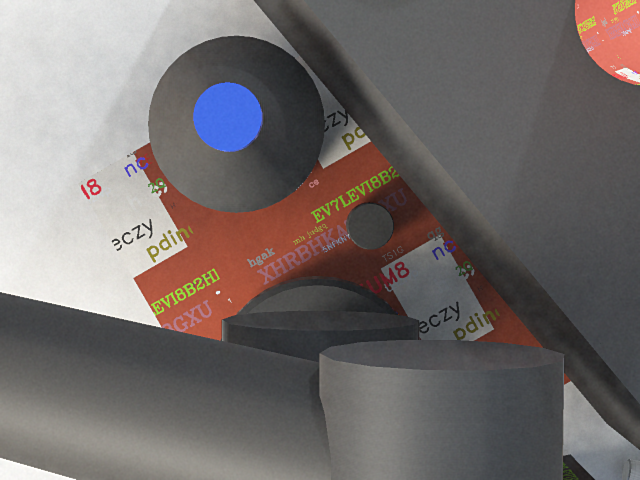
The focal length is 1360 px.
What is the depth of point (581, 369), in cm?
76.2
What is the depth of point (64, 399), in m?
0.633
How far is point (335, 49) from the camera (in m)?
0.643
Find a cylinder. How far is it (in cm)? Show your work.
Position in the image: (370, 225)
Edges: (348, 215), (391, 236)
Size in pixels = sqrt((391 - 348)**2 + (236 - 215)**2) = 48 px
True size ~ 3.1 cm
Depth = focal length * true size / size in pixels = 1360 * 3.1 / 48 = 87.8 cm
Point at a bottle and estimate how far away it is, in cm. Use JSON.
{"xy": [236, 124], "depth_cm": 59.6}
